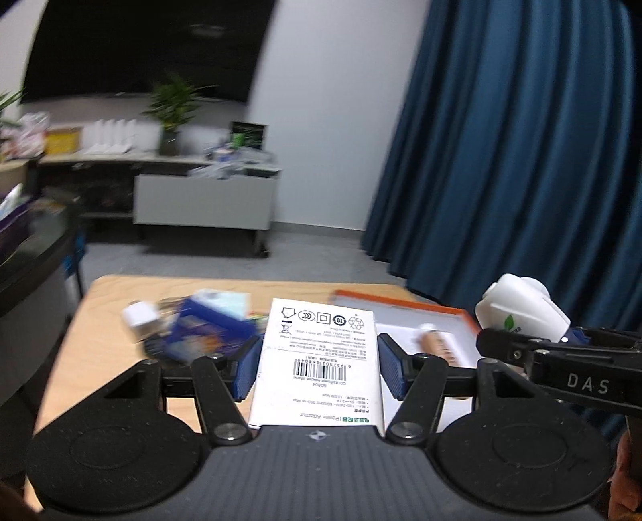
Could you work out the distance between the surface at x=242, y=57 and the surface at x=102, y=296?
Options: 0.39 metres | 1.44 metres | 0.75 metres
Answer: 1.44 metres
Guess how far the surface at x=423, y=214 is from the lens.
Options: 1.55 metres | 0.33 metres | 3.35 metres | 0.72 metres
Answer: 1.55 metres
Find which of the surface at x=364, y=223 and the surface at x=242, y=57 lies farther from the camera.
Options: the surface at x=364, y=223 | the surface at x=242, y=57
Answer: the surface at x=364, y=223
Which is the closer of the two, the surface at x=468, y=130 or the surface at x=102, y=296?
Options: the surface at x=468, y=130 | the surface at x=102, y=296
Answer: the surface at x=102, y=296
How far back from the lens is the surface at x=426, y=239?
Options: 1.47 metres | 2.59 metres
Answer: 1.47 metres
